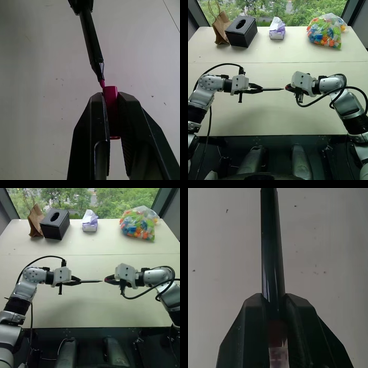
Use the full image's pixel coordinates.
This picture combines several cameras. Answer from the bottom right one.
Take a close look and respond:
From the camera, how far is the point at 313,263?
172mm

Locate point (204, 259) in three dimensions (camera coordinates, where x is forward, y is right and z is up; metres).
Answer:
(0.200, -0.074, 0.019)

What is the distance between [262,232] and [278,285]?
30 mm

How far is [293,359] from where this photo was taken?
2.87 inches

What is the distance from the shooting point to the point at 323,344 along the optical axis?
0.213 feet

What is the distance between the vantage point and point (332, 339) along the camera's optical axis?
6.8cm

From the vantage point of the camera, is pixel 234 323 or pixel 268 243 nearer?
pixel 234 323

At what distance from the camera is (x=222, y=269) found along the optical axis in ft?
0.615

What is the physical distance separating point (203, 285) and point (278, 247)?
10.8 centimetres

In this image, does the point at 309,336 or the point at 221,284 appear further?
the point at 221,284

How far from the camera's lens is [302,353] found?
0.208ft

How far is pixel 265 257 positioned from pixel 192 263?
5.02 inches

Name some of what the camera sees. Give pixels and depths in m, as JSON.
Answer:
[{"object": "marker", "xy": [272, 247], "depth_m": 0.103}]

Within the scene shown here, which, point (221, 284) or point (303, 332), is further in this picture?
point (221, 284)

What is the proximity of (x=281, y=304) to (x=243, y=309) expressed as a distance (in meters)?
0.021

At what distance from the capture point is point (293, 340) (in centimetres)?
7.3

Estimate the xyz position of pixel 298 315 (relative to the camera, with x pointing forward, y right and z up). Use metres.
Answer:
(0.073, 0.007, -0.013)

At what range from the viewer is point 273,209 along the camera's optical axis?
0.366 ft
